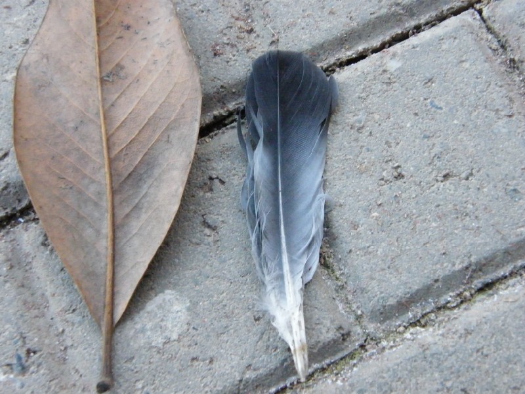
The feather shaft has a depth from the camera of 297 mm.
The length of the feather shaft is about 120 mm.
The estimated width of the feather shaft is 29 mm.
